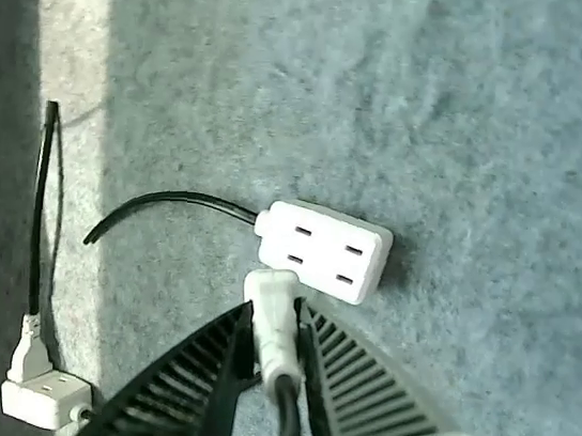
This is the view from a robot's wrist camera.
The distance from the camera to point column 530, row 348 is 7.1 in.
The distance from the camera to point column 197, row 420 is 3.3 in.
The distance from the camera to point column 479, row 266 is 7.2 in.
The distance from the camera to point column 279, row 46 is 7.9 in.
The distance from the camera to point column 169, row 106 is 9.2 in.
